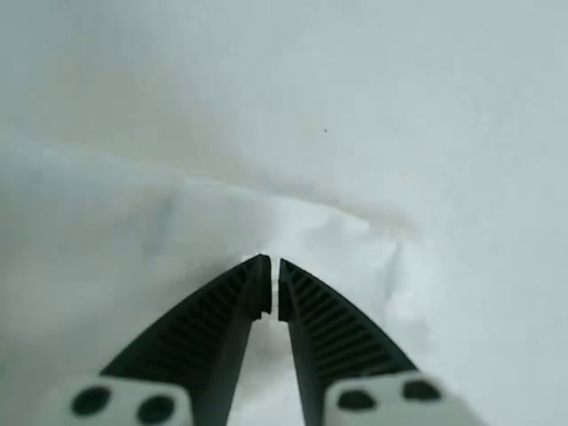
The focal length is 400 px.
Tell me the distance between the white shirt seen at [311, 232] and pixel [89, 57]. Answer in inches. Reply in plain English.
Looks like 4.1 inches.

What distance separates the white shirt seen at [311, 232] from the camera? Answer in inches. Reply in plain English.
Approximately 6.4 inches.

What's the 3D distance pixel [119, 363] to pixel [108, 327]? Answer in inches. Reply in plain English.
Somewhere around 3.1 inches.

